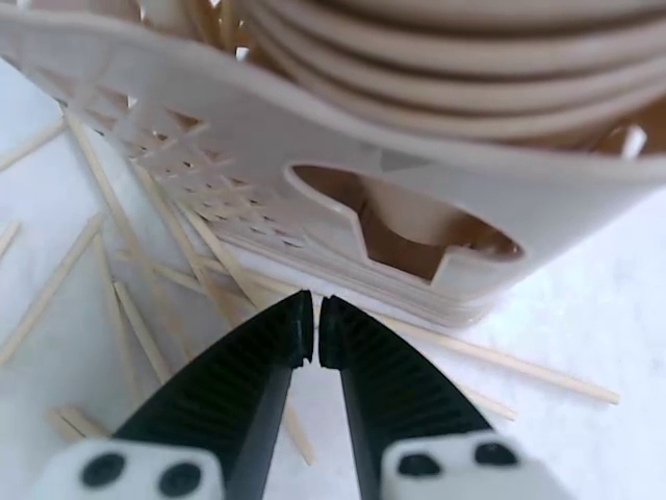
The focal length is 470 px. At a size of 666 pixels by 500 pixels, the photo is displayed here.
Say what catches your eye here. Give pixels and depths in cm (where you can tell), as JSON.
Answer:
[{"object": "cup rims", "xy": [468, 64]}, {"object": "basket wall", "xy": [207, 134], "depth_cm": 9.9}]

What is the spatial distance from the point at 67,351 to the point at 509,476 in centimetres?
22.0

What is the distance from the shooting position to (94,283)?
23.4 cm

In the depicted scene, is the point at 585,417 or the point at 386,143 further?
the point at 585,417

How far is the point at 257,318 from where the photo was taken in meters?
0.127

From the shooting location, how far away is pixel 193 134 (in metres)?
0.102

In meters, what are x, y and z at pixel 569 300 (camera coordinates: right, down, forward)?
(0.099, 0.022, 0.206)

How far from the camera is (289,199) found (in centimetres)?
12.1

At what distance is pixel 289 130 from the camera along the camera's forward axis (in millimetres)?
80

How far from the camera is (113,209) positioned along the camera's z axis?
0.245 m

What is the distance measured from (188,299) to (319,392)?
7.8 cm

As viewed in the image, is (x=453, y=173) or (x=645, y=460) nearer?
(x=453, y=173)

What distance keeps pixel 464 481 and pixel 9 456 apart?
0.758 feet

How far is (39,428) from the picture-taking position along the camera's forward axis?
21.6 centimetres

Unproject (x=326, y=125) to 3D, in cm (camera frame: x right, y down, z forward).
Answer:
(-0.3, -1.9, 7.3)

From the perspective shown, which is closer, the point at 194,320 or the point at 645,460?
the point at 645,460

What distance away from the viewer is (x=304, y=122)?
0.244 feet

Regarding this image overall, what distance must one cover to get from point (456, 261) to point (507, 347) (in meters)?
0.104
